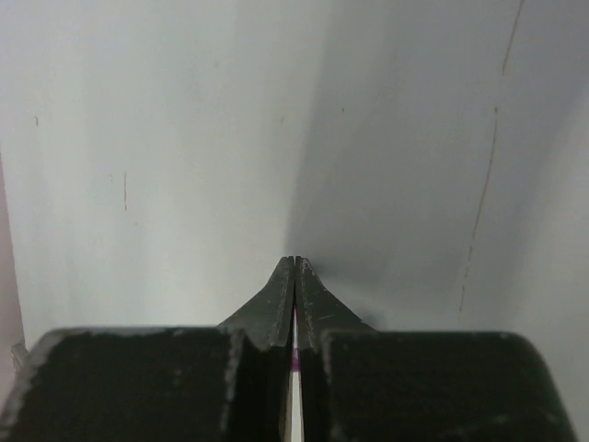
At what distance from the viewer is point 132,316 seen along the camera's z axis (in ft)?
0.83

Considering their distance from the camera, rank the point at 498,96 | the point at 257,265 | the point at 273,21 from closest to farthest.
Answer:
the point at 498,96 < the point at 273,21 < the point at 257,265

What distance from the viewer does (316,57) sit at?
0.405 ft

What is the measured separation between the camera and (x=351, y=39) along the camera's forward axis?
0.376 feet

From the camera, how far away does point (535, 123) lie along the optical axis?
0.09 meters

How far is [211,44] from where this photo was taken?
15.2 centimetres

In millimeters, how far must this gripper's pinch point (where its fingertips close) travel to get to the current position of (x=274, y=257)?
11

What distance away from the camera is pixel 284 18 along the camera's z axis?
0.13 m

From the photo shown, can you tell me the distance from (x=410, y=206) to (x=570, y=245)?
0.04 metres

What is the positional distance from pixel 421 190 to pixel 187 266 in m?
0.14

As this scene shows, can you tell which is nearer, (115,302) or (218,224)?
(218,224)

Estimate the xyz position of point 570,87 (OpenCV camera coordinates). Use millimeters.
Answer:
(64, -32, 84)

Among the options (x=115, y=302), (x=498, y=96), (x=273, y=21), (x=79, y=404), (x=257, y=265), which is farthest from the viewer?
(x=115, y=302)

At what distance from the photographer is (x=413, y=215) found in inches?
4.50

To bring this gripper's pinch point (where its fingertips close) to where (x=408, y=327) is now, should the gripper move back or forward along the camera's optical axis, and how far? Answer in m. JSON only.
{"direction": "back", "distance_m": 0.026}

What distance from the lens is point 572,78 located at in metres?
0.08

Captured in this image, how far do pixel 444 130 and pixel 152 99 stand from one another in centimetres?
14.9

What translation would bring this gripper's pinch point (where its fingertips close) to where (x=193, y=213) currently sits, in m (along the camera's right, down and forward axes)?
(-0.052, -0.022, 0.034)

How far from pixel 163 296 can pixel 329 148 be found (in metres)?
0.15

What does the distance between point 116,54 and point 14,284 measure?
412 mm

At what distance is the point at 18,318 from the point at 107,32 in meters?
0.46

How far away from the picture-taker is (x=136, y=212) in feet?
0.72

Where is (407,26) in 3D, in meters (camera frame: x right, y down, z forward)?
(0.032, -0.057, 0.103)

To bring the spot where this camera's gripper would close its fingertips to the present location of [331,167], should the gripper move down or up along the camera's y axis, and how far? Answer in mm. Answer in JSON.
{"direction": "up", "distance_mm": 37}

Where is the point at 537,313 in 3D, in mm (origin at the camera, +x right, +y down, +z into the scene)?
(66, 25, 98)

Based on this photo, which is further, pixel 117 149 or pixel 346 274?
pixel 117 149
